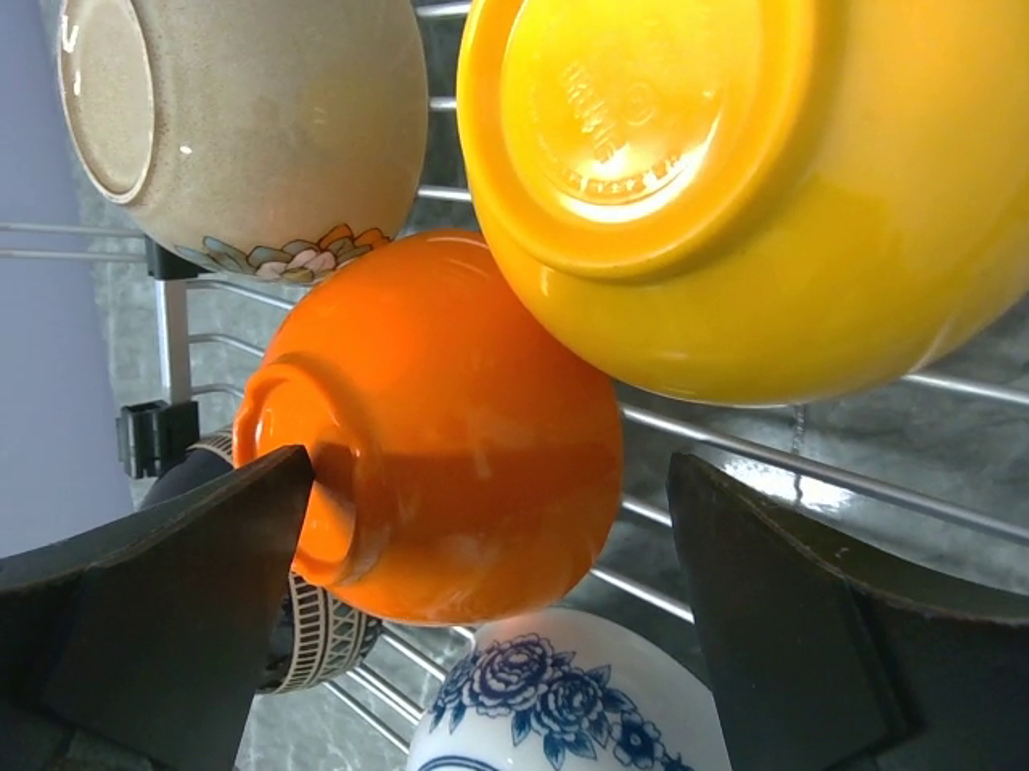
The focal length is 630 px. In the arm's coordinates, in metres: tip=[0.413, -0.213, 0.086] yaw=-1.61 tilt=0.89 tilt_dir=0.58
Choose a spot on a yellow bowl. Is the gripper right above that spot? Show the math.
Yellow bowl: at (756, 201)
Where the gripper would land: (487, 464)
Offset right in the image ≈ 0.066 m
Offset up in the image ≈ 0.054 m
Image right, in the arm's axes = (cos(yaw), sin(yaw)) = (cos(-1.61), sin(-1.61)) = (-0.039, -0.999)
Image up, in the arm's axes = (-sin(yaw), cos(yaw)) = (0.999, -0.039)
Move = offset right × image right + offset up × image up = 0.066 × (-0.039, -0.999) + 0.054 × (0.999, -0.039) = (0.051, -0.068) m
Target = tip + move = (0.413, -0.213) + (0.051, -0.068) = (0.464, -0.281) m
Length of the move = √(0.051² + (-0.068)²) = 0.085 m
Lined up (within 0.02 m)? 0.085 ≥ 0.02, so no
